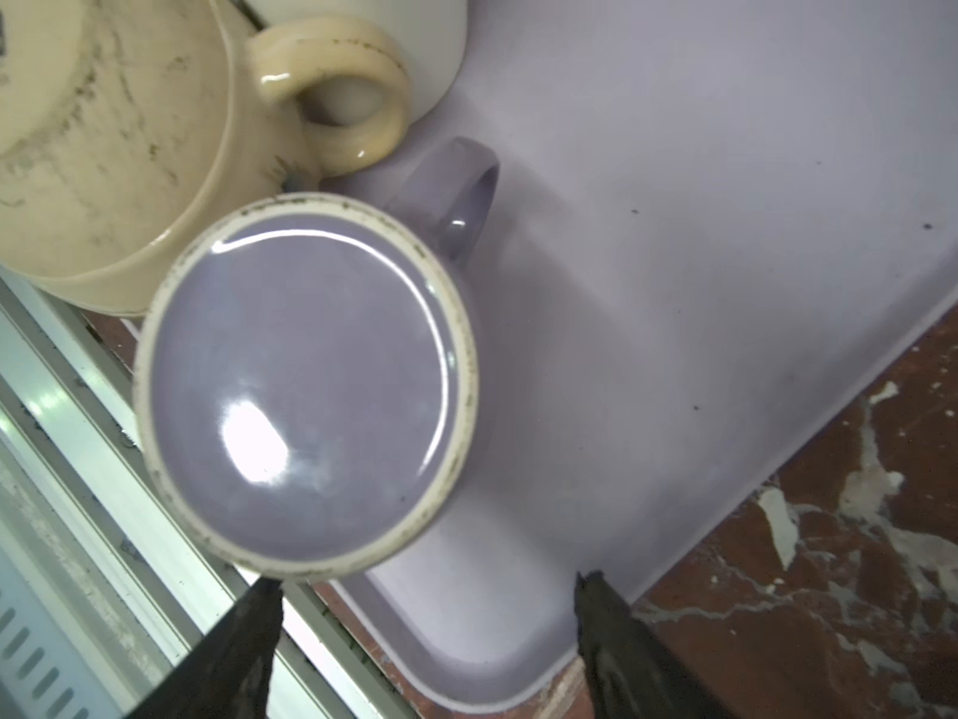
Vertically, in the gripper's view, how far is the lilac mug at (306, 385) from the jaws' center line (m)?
up: 0.046 m

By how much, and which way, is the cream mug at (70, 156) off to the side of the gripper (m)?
left: 0.077 m

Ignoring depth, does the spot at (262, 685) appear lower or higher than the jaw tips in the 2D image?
lower

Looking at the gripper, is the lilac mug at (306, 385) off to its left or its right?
left

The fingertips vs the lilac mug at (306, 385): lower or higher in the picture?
lower

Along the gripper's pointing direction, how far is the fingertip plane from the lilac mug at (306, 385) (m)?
0.011 m

